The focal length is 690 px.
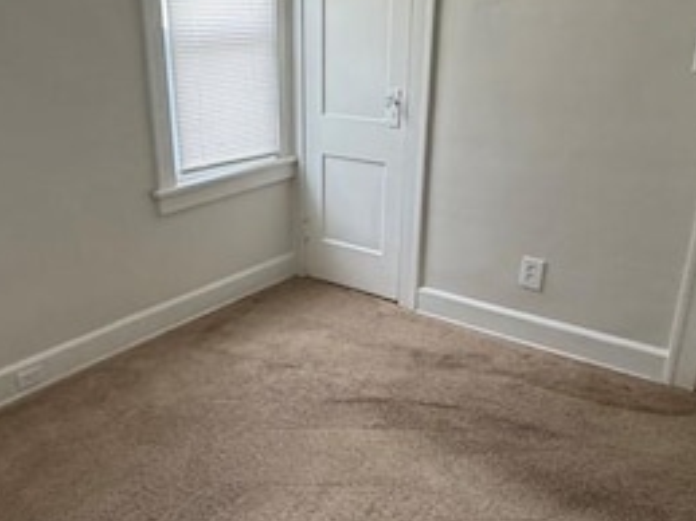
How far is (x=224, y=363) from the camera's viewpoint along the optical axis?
9.27ft

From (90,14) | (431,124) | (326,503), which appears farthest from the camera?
(431,124)

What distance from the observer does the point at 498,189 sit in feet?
9.92

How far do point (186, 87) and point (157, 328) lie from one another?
1088 mm

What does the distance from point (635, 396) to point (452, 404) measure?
68 cm

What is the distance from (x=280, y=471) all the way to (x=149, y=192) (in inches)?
52.4

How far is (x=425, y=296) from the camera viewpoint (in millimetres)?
3334

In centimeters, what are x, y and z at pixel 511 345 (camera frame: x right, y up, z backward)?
(67, -37, -312)

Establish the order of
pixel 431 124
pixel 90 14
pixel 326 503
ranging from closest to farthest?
pixel 326 503 < pixel 90 14 < pixel 431 124

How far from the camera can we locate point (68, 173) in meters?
2.50

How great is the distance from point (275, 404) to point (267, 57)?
1687 millimetres

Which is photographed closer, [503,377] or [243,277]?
[503,377]

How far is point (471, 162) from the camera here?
305cm

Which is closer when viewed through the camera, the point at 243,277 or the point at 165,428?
the point at 165,428

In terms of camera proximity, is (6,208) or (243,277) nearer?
(6,208)

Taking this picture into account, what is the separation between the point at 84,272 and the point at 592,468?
196 centimetres

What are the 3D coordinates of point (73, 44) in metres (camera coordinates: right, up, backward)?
(-1.02, 0.80, -2.41)

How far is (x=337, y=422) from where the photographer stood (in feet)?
8.10

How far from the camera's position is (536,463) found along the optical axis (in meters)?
2.32

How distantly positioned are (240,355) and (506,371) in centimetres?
109

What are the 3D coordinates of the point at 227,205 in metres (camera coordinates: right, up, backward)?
(-0.61, 0.27, -3.25)

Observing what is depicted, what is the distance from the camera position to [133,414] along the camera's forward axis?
243cm

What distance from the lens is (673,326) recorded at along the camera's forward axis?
278cm
